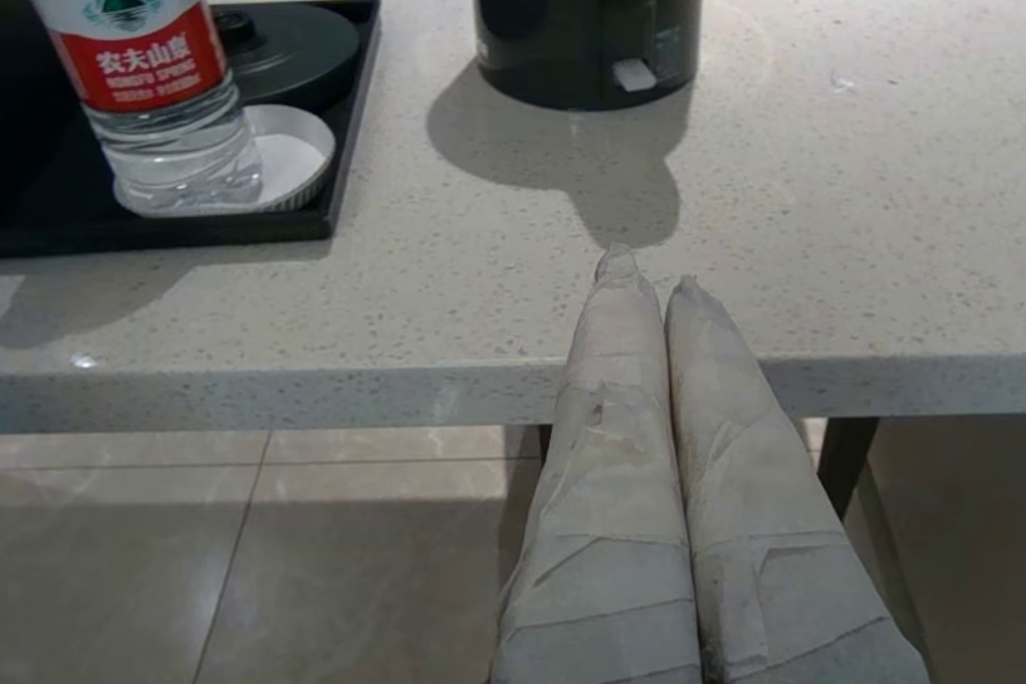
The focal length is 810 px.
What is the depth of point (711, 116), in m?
0.41
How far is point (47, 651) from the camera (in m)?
1.12
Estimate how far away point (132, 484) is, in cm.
130.5
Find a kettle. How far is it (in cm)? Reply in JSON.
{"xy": [589, 4], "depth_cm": 38.6}
